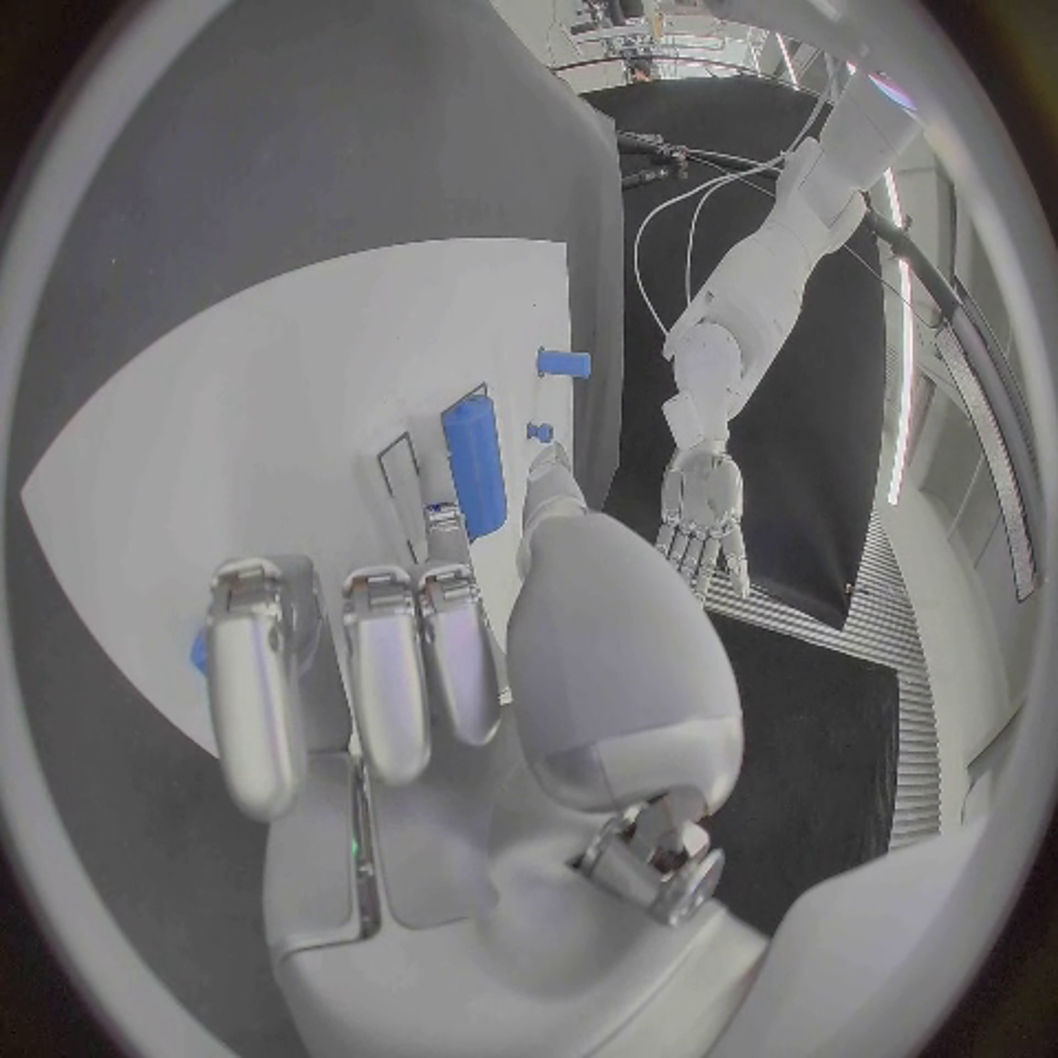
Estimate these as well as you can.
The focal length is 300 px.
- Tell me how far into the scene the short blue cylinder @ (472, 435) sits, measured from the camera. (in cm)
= 14.4
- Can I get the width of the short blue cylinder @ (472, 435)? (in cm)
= 2.6
